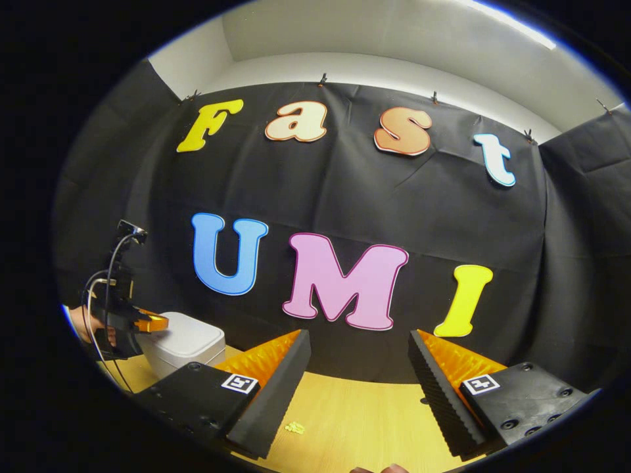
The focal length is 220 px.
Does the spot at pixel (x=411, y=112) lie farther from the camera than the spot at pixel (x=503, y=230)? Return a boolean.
True
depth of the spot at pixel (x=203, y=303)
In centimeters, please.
72.9
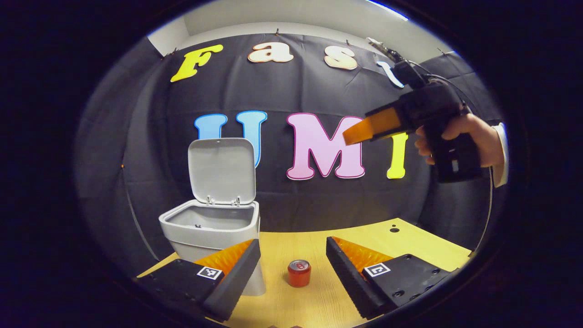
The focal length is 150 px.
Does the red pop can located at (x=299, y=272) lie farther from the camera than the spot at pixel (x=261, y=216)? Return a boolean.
False
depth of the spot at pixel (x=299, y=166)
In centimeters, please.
59.3
